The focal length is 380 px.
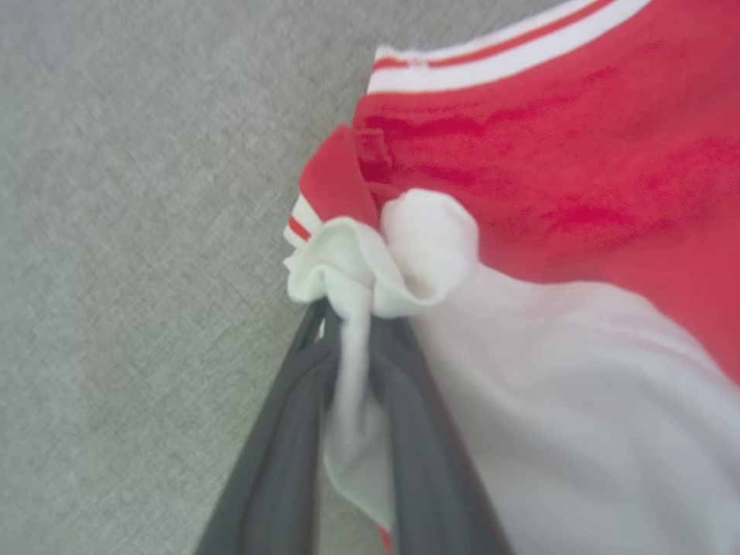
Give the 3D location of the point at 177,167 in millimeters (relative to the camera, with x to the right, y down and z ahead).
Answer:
(-66, -38, 128)

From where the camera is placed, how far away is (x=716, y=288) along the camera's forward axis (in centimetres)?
10.4

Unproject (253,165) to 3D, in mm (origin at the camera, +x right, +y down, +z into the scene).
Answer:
(-39, -38, 125)

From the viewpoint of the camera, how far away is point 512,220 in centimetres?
11.1

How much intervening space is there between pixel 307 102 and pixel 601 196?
0.10 meters

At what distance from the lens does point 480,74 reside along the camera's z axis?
11.4 centimetres

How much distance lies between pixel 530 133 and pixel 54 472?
0.20 metres

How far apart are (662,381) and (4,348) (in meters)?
0.22

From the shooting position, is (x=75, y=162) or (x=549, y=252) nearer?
(x=549, y=252)

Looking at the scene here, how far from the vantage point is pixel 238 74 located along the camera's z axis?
126mm

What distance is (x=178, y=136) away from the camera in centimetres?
12.8

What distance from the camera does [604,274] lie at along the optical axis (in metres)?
0.11

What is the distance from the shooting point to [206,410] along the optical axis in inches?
4.95

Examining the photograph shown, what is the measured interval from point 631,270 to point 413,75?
0.289ft

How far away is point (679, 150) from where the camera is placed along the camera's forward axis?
10.5 centimetres

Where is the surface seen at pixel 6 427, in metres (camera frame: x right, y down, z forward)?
(-0.134, 0.056, 0.133)

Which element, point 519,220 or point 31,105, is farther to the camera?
point 31,105

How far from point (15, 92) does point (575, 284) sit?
0.21 meters

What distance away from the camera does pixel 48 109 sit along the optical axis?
0.14 meters

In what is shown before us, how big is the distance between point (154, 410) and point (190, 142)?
0.303ft
